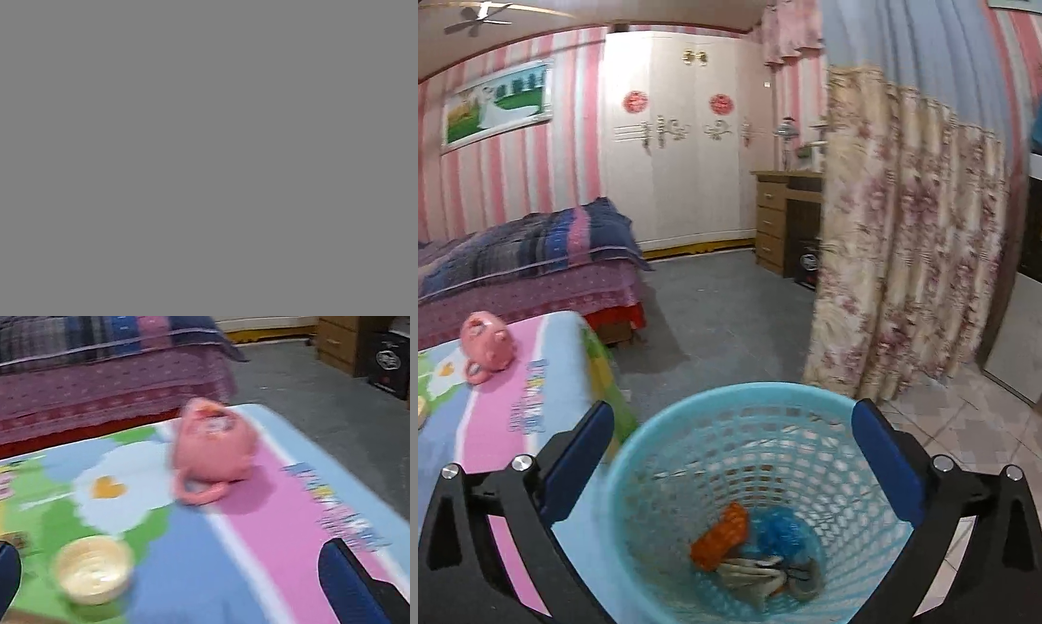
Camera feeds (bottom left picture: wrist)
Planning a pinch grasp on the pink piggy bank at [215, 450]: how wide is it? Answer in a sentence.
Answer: In reality, the pink piggy bank at [215, 450] is 7.9 centimetres wide.
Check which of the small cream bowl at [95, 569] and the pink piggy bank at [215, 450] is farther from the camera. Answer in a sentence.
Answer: Of the small cream bowl at [95, 569] and the pink piggy bank at [215, 450], the one with the larger depth is the pink piggy bank.
